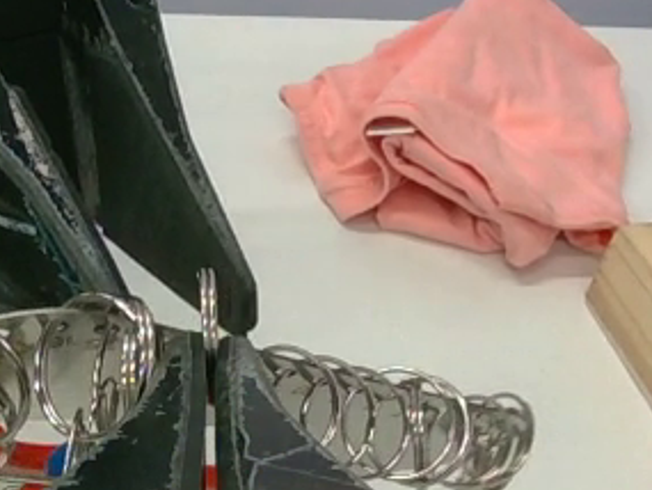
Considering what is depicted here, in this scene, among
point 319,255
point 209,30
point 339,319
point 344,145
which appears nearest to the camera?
point 339,319

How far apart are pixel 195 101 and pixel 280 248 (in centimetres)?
14.3

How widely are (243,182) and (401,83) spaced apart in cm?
10.6

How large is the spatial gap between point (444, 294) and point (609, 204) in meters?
0.10

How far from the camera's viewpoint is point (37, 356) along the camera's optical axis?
0.14 meters

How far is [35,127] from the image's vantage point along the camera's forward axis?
0.17 meters

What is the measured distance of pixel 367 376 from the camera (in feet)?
0.58

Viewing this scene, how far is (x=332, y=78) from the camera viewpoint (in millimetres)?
538

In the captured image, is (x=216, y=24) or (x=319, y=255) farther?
(x=216, y=24)

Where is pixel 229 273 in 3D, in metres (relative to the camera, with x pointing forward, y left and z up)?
(0.183, 0.020, -0.006)

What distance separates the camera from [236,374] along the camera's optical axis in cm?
12.1

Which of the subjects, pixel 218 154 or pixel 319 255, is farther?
pixel 218 154

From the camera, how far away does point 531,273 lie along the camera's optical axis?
48.9 centimetres

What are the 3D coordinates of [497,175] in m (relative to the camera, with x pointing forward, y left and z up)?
(0.474, -0.087, 0.036)

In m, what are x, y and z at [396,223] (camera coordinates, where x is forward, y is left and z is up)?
(0.491, -0.037, 0.012)

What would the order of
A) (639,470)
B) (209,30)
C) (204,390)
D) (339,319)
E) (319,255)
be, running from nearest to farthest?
(204,390), (639,470), (339,319), (319,255), (209,30)

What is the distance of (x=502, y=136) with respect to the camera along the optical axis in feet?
1.73

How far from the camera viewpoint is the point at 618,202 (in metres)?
0.50

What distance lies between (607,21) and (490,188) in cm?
39.1

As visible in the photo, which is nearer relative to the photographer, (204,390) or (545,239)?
(204,390)

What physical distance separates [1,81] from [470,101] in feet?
1.29

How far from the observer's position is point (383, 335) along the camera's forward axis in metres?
0.44

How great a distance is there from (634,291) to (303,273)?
0.521 ft
